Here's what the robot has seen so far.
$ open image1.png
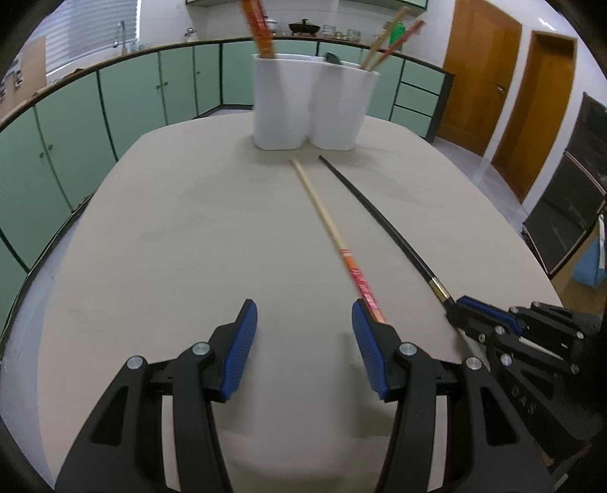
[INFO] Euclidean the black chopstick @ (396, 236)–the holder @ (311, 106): 176 mm.
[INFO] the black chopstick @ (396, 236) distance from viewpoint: 185 mm.
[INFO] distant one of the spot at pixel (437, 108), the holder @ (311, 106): The spot at pixel (437, 108).
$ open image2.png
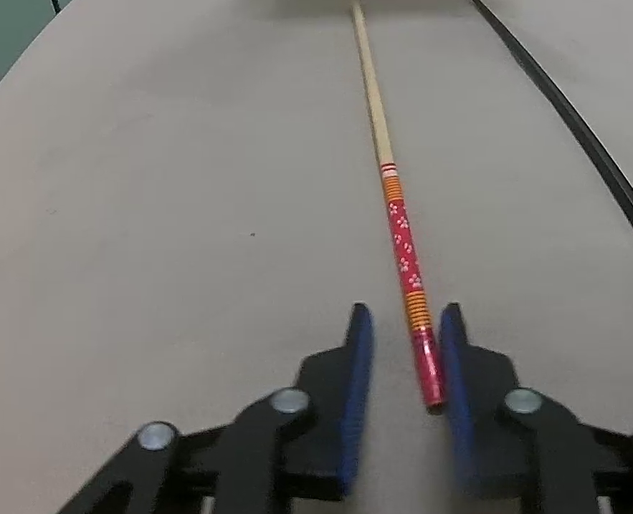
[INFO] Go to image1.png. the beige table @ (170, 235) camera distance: 166 mm.
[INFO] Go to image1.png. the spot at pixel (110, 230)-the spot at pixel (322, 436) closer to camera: The spot at pixel (322, 436).
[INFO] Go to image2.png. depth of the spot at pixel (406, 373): 114 mm.
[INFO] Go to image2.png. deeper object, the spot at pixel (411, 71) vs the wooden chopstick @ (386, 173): The spot at pixel (411, 71).
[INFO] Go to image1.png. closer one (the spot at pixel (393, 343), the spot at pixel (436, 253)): The spot at pixel (393, 343).
